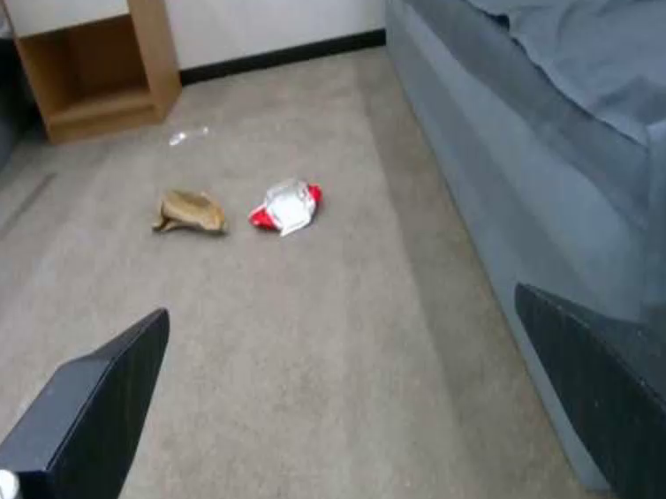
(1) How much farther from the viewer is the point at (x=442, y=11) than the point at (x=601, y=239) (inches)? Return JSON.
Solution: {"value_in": 16.3}
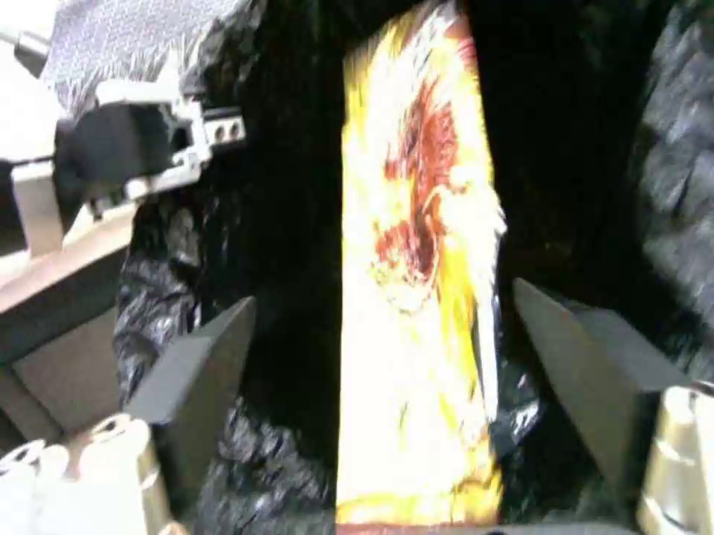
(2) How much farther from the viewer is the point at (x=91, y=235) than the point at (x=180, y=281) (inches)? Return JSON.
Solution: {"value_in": 11.6}
